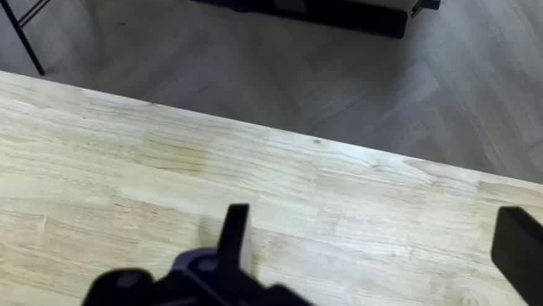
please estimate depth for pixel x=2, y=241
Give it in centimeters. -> Roughly 67.2 centimeters.
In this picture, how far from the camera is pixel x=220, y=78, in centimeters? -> Roughly 144.8 centimeters.
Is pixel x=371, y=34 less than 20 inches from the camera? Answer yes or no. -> no
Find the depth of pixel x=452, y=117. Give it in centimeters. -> Maybe 133.3 centimeters.
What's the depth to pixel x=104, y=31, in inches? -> Its depth is about 59.2 inches.
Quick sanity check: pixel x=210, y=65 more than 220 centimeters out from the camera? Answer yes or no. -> no
